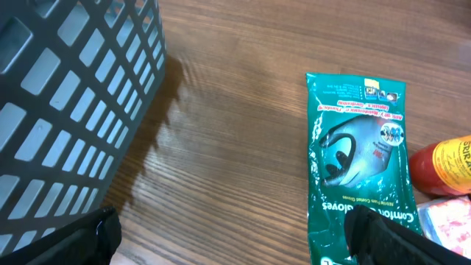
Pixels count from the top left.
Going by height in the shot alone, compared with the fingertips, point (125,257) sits lower.
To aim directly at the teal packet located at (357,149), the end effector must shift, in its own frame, down.
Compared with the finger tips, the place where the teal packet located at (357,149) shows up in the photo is higher.
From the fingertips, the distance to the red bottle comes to 28.1 cm.
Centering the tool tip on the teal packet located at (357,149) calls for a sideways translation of 15.4 cm right.
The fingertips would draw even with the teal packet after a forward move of 19.1 cm.
